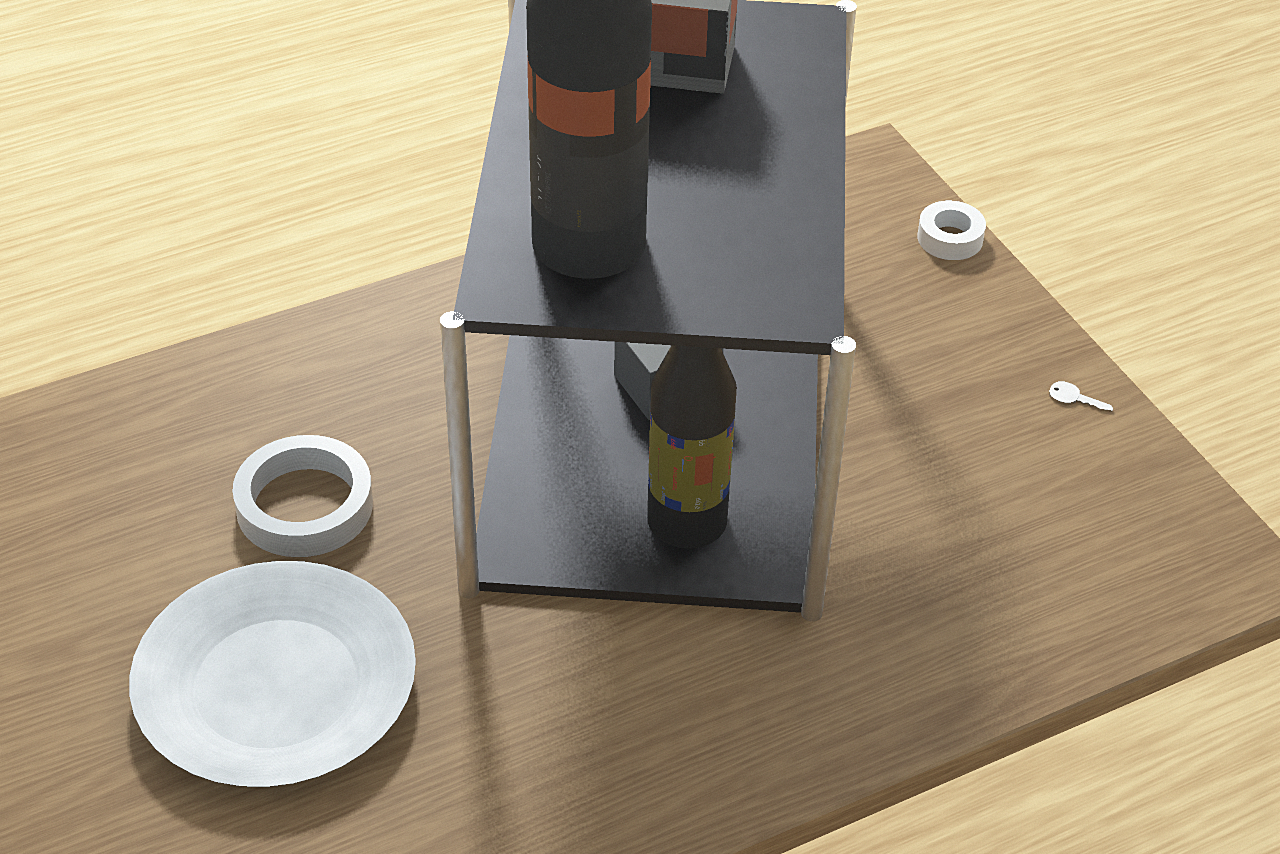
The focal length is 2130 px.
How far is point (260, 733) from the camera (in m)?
1.45
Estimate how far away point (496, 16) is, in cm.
324.2
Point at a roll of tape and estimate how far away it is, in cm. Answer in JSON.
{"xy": [949, 241], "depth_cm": 180.4}
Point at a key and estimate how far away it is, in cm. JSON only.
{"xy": [1074, 396], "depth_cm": 169.9}
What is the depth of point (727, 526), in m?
1.58
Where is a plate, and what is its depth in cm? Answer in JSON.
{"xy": [272, 673], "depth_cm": 149.0}
